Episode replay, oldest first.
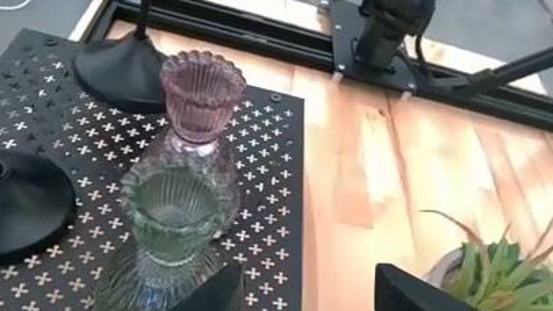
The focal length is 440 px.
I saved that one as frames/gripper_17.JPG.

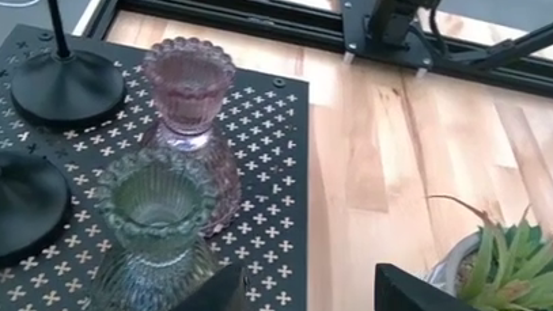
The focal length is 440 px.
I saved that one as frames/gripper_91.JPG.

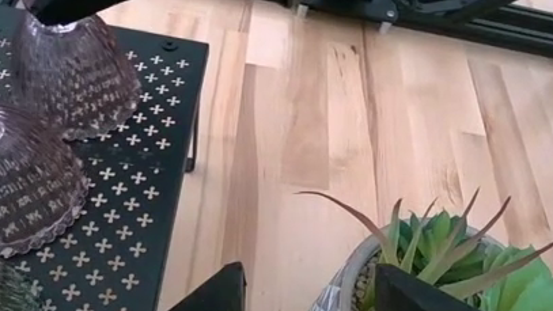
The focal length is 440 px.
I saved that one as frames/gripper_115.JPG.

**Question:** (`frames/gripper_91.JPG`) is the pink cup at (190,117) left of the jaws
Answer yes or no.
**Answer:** Yes

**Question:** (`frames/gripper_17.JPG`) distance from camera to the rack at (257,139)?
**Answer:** Around 12.3 inches

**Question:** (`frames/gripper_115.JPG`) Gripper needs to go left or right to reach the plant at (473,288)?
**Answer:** Right

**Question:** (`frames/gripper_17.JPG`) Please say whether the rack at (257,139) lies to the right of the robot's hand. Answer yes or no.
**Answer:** No

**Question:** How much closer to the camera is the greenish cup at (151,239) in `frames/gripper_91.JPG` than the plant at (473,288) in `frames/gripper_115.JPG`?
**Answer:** 2.3 inches

